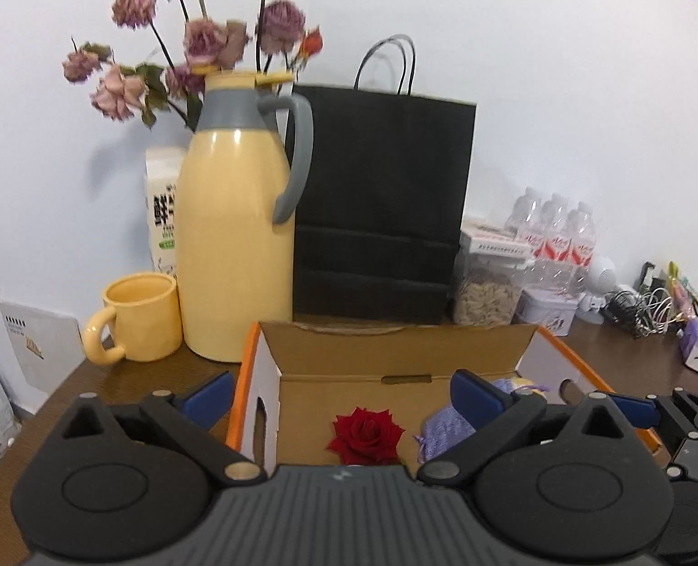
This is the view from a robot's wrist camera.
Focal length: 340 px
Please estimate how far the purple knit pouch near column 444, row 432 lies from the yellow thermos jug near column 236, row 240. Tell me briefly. About 26.1 cm, straight-line.
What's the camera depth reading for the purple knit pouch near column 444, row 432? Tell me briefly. Around 25.6 cm.
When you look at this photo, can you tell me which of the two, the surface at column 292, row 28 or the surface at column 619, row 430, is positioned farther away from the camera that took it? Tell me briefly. The surface at column 292, row 28.
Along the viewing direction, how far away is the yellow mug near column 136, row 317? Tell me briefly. 31.6 cm from the camera.
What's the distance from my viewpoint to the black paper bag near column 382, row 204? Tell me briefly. The camera is 45.3 cm from the black paper bag near column 382, row 204.
